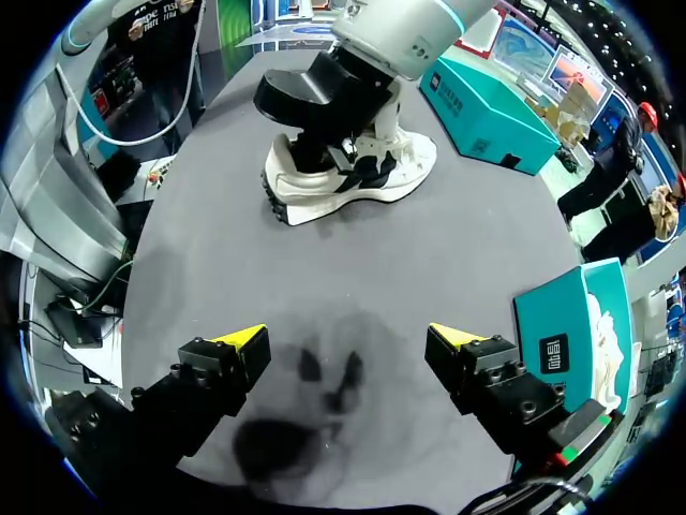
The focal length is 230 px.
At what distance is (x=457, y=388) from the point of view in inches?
2.82

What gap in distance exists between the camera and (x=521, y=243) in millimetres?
353

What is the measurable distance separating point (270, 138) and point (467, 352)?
453mm

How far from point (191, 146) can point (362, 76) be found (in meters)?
0.416

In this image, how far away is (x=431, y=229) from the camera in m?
0.338

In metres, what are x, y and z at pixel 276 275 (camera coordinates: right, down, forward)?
(-0.091, 0.036, 0.278)

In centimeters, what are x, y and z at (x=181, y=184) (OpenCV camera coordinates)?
(-30.5, -11.5, 32.5)

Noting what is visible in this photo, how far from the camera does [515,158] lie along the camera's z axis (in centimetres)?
42.0

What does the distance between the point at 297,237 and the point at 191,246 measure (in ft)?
0.539

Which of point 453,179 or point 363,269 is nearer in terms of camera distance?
point 363,269

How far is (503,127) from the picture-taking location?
0.346 metres

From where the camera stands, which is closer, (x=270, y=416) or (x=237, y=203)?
(x=270, y=416)

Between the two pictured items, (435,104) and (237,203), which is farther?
(435,104)

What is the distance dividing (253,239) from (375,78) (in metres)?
0.248

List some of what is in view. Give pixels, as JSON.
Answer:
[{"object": "shoe", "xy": [354, 172]}]

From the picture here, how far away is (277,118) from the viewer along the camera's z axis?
16.2cm

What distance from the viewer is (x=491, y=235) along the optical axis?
1.146ft

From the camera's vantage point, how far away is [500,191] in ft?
1.339
